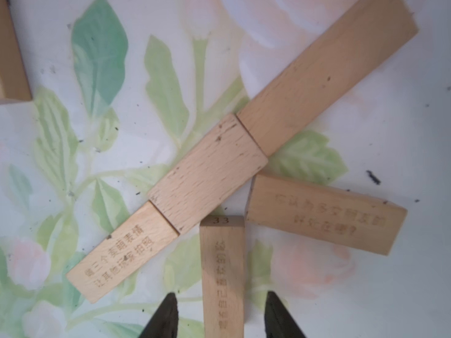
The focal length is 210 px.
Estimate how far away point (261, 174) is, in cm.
10.6
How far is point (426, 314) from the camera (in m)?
0.131
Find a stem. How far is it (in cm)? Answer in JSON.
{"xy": [116, 172], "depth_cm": 12.7}
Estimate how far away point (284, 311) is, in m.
0.079
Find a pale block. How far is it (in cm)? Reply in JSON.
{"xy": [226, 157], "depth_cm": 10.4}
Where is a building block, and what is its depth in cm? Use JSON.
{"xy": [222, 239], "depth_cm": 11.5}
